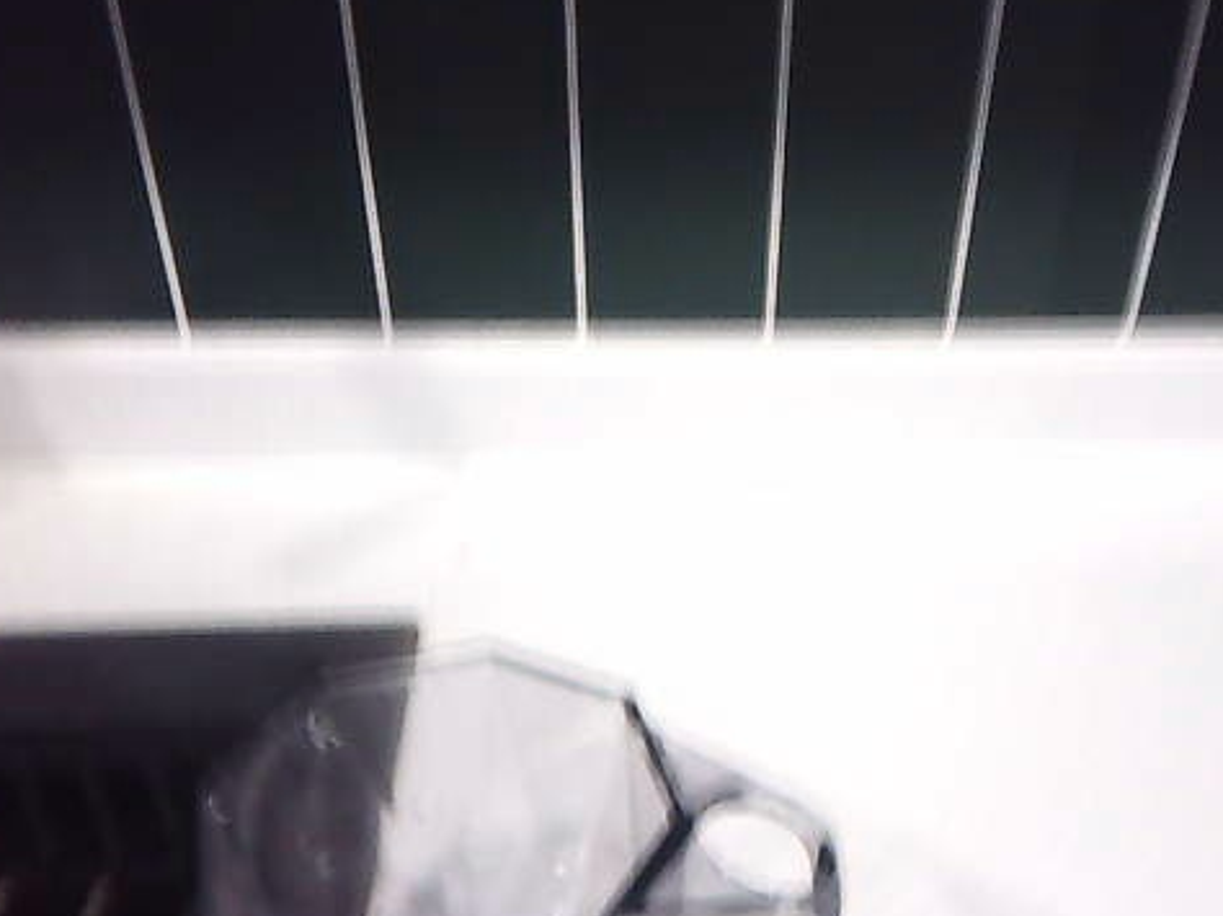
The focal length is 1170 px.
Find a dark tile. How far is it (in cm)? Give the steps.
Location: (656, 125)
Edge pixels: (584, 132), (770, 132)
Apparent span = 770 − 584 = 186 px
Real span ≈ 7.0 cm
Distance from the camera = focal length × real span ÷ apparent span = 1170 × 7.0 ÷ 186 = 44.0 cm
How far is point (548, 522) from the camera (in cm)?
46.1
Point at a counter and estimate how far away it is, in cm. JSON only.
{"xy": [1121, 721], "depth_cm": 36.9}
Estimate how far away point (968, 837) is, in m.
0.325
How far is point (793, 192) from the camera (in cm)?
45.8
